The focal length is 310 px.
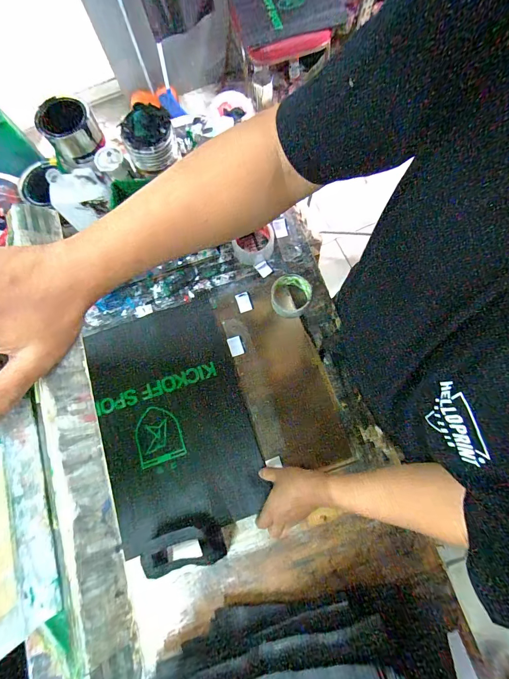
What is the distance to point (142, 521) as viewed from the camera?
22.53 inches

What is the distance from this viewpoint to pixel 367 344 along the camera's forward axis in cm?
64.3

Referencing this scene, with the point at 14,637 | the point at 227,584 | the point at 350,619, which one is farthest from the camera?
the point at 227,584

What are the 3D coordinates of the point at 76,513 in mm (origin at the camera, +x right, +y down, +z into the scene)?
(-132, 129, 232)

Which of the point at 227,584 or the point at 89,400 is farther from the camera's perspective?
the point at 227,584

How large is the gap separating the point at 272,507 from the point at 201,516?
152 mm

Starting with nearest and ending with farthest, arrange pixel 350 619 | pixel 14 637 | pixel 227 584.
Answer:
pixel 14 637
pixel 350 619
pixel 227 584

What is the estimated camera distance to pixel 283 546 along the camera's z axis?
1.900 ft

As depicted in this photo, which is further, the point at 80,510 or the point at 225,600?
the point at 225,600

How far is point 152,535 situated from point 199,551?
0.093 meters

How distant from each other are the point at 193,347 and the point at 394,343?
16.04 inches

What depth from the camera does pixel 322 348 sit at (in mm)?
667

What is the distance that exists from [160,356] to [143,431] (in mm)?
153

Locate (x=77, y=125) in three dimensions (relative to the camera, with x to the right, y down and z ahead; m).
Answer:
(-0.358, -0.431, 0.631)

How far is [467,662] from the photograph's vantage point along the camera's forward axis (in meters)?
0.579

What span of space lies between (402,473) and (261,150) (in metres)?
0.451

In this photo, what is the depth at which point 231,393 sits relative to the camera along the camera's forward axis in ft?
2.137

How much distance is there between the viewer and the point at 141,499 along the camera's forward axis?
58.7 cm

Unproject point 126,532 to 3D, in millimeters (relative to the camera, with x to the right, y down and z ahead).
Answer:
(-229, 346, 561)

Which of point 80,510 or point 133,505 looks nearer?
point 80,510

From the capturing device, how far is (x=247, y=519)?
1.958 ft

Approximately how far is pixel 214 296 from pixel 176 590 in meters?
0.573

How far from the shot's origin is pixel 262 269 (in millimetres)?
706
